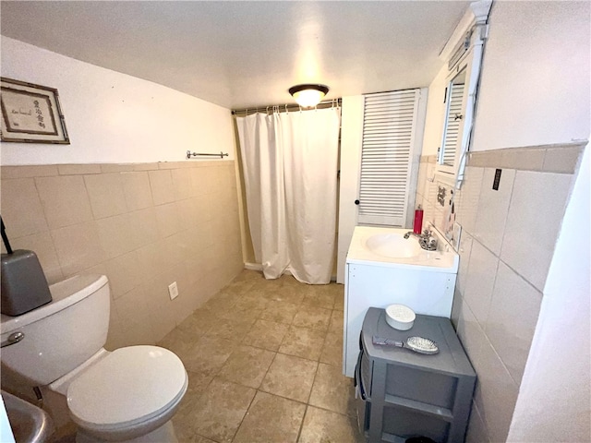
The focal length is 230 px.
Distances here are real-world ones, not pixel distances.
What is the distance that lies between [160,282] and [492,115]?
216cm

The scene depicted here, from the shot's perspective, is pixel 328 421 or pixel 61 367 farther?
pixel 328 421

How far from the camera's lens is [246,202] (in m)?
2.80

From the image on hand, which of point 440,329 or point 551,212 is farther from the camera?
point 440,329

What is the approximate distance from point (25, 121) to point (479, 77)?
2.02 m

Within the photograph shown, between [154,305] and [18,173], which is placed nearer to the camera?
[18,173]

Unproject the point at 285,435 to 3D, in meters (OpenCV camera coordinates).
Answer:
(-0.05, 1.09, 1.15)

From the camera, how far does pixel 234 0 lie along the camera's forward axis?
0.81 metres

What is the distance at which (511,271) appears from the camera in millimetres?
668

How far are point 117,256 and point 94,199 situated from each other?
14.6 inches

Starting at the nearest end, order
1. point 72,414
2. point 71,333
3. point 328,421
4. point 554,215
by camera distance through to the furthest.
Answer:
1. point 554,215
2. point 72,414
3. point 71,333
4. point 328,421

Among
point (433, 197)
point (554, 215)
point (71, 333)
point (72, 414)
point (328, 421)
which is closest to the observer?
point (554, 215)

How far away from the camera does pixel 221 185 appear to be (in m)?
2.37

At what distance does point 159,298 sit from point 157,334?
0.92ft

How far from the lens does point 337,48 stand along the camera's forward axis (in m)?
1.17

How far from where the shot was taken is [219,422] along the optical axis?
1217 millimetres

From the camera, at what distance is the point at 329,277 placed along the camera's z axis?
2.51 metres

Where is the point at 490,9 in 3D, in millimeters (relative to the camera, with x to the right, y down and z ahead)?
(720, -782, 838)

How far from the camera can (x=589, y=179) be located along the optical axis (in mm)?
455

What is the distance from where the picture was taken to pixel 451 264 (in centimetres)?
110

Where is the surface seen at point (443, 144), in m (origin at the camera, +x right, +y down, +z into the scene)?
(0.87, -0.45, 1.34)

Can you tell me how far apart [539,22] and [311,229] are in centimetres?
198

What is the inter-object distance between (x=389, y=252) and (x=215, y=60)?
1608 mm
